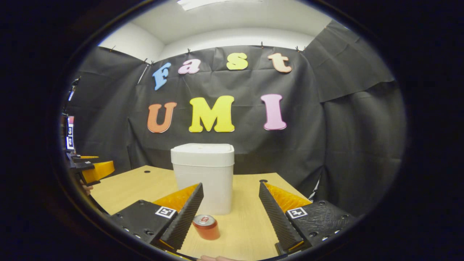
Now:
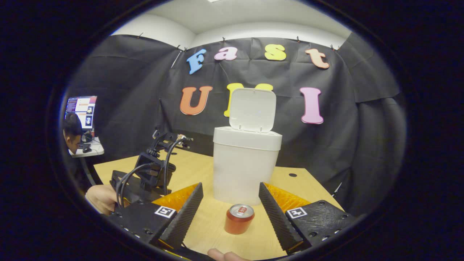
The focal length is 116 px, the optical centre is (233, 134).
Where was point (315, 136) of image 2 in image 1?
[281, 140]
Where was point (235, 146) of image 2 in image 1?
[191, 165]
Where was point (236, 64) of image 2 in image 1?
[198, 77]
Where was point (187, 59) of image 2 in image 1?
[153, 74]
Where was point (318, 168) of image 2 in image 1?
[290, 170]
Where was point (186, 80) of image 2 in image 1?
[152, 97]
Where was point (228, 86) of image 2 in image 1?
[191, 101]
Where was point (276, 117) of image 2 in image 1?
[238, 128]
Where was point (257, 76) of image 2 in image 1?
[218, 88]
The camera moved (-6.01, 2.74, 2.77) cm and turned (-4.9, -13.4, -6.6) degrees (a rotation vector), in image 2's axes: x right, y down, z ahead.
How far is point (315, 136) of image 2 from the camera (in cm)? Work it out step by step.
Match in image 1: (281, 140)
Lens distortion: too large to triangulate
Depth: about 65.4 cm
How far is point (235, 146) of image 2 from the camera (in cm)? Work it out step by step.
Match in image 1: (191, 165)
Lens distortion: too large to triangulate
Depth: about 30.9 cm
